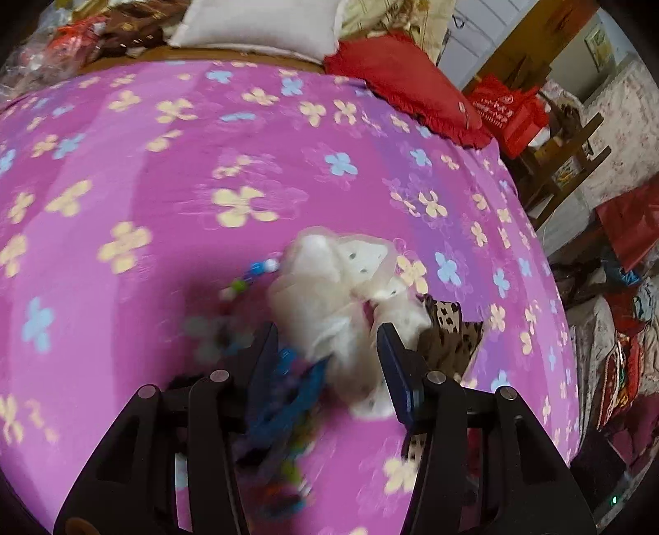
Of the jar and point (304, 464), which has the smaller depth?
Not visible.
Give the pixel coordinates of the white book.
Not in the image.
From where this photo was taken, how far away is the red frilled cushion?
395 millimeters.
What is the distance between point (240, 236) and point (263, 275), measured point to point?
34 millimeters.
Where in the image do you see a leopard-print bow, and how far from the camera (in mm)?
(448, 329), 179 millimeters
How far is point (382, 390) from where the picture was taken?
127 millimeters.
